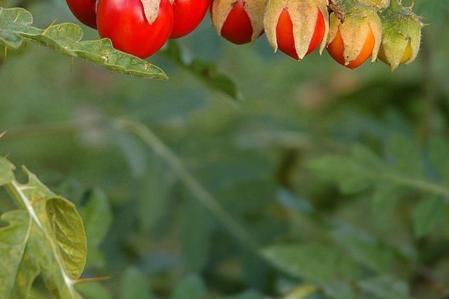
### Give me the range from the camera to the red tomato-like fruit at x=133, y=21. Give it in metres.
0.254 m

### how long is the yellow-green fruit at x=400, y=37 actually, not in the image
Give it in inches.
0.6 in

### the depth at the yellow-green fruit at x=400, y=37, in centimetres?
26.2 cm

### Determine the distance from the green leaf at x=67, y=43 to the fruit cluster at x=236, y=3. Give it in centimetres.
5.3 cm

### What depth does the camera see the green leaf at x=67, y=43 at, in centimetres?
23.4 cm

